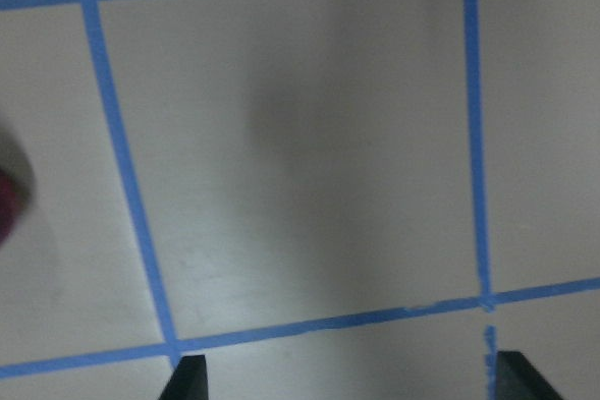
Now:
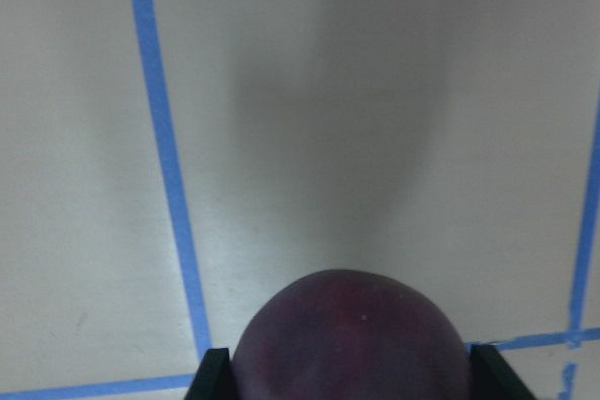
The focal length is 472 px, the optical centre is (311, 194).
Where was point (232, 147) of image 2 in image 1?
[175, 135]
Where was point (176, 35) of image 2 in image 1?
[122, 44]
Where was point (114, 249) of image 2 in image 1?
[79, 229]
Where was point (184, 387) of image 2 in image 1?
[147, 355]
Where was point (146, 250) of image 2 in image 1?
[106, 229]
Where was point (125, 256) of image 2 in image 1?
[89, 235]
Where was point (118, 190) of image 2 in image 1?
[80, 177]
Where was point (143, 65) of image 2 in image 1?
[96, 70]
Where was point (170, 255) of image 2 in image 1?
[128, 233]
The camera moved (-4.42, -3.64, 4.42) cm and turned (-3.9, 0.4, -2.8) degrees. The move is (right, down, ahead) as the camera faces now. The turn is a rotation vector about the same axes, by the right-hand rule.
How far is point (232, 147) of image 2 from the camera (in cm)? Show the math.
In image 1: (175, 135)
Lens distortion: small
Corrected for the turn = (175, 135) rotated by (3.9, -0.4, 2.8) degrees = (174, 95)
Disparity in x = 174 - 232 = -58 px
Pixels from centre = 174 - 311 = -137 px
Depth = (focal length * move right - pixels from centre * move ahead) / disparity = (472 * (-4.42) - (-137) * 4.42) / (-58) = (-2086.24 - (-605.54)) / (-58) = -1480.7 / (-58) = 25.5 cm
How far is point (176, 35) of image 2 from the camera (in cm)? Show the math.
In image 1: (122, 44)
Lens distortion: small
Corrected for the turn = (122, 44) rotated by (3.9, -0.4, 2.8) degrees = (122, -2)
Disparity in x = 122 - 176 = -54 px
Pixels from centre = 122 - 311 = -189 px
Depth = (focal length * move right - pixels from centre * move ahead) / disparity = (472 * (-4.42) - (-189) * 4.42) / (-54) = (-2086.24 - (-835.38)) / (-54) = -1250.86 / (-54) = 23.2 cm
